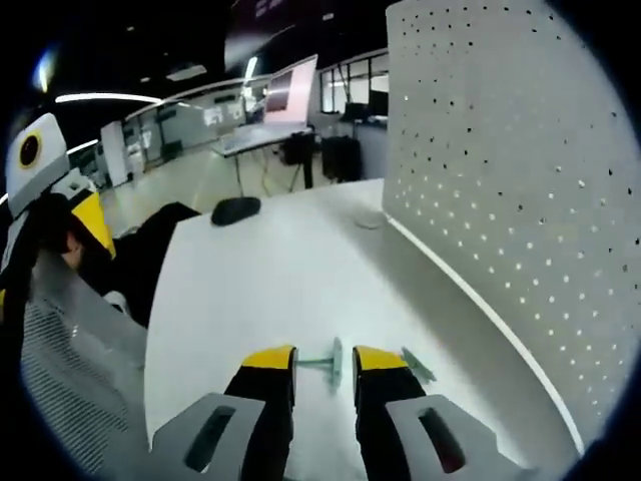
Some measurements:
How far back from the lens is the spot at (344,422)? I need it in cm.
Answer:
12.1 centimetres.
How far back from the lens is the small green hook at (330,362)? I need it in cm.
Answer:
16.6 centimetres.
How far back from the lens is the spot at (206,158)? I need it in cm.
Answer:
384.0 centimetres.
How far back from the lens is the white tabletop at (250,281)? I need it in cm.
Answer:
24.5 centimetres.
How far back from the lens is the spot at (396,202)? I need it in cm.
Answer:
31.2 centimetres.
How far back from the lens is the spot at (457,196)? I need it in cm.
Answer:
20.0 centimetres.
